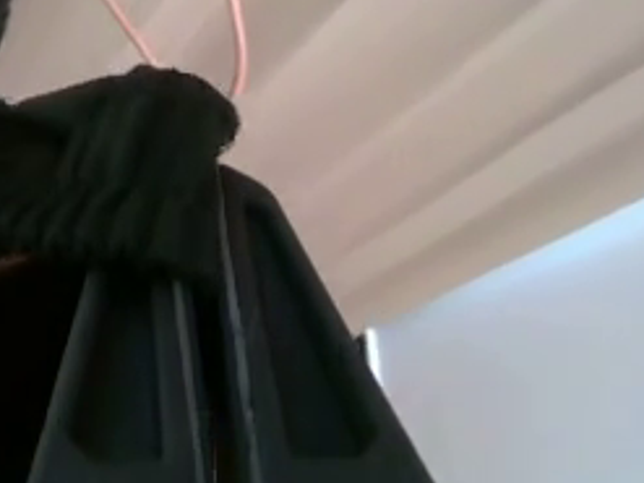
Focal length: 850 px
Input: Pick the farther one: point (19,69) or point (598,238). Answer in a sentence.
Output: From the camera's viewpoint, the farther of point (19,69) and point (598,238) is point (598,238).
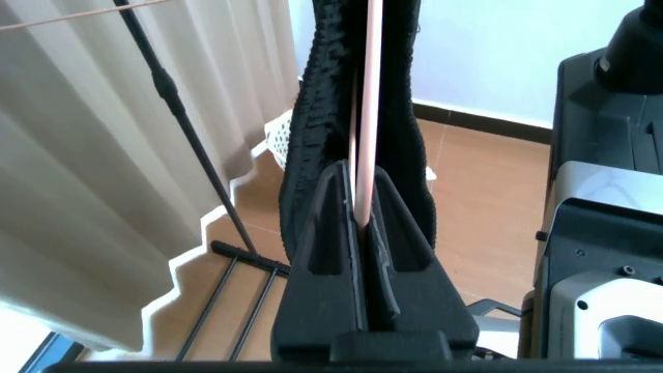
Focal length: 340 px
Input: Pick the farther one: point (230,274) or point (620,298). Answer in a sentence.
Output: From the camera's viewpoint, the farther of point (230,274) and point (620,298) is point (230,274).
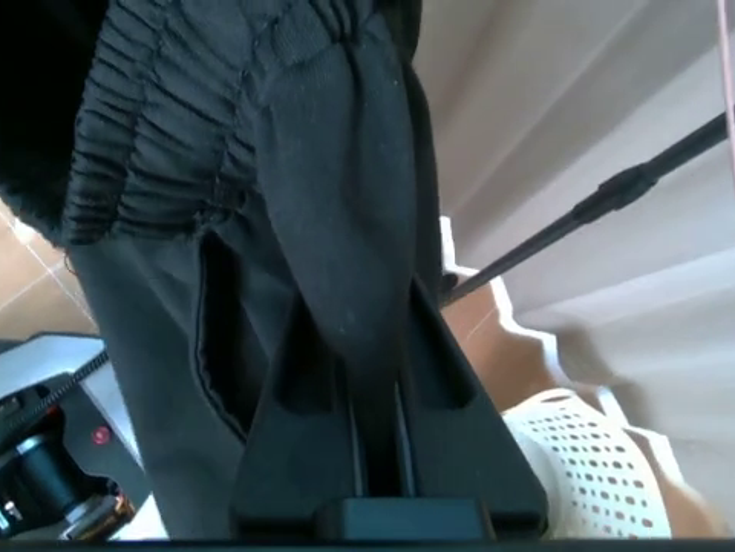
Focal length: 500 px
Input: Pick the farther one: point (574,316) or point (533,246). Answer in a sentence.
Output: From the camera's viewpoint, the farther of point (574,316) and point (533,246) is point (574,316).
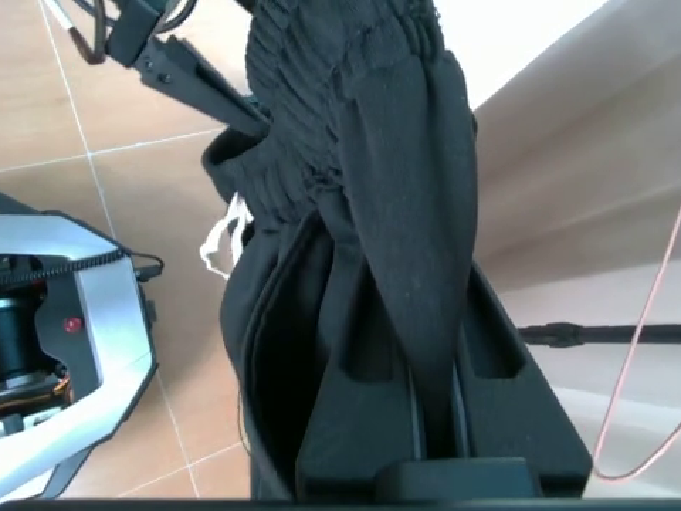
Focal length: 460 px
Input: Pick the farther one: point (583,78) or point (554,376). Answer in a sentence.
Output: From the camera's viewpoint, the farther of point (583,78) and point (554,376) is point (554,376).
